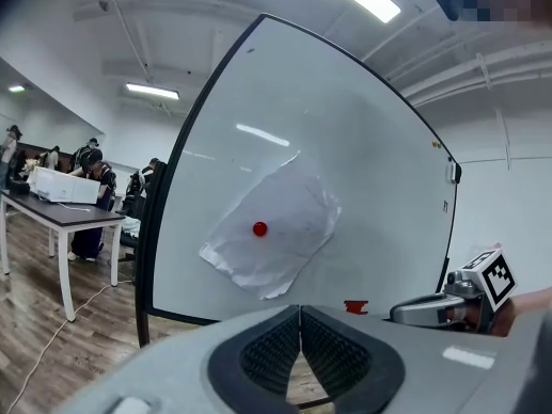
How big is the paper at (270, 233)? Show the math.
Actual size ≈ 30.2 cm
Endpoints: (233, 280), (318, 175)
Apparent size = √((318 − 233)² + (280 − 175)²) = 135 px
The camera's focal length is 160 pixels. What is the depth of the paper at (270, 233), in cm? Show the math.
Depth = focal length × actual size ÷ apparent size = 160 × 30.2 ÷ 135 = 35.8 cm
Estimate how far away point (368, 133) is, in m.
0.43
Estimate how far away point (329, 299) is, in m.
0.43
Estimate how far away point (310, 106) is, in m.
0.36
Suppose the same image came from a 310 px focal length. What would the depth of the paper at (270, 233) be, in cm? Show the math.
Depth = focal length × actual size ÷ apparent size = 310 × 30.2 ÷ 135 = 69.3 cm
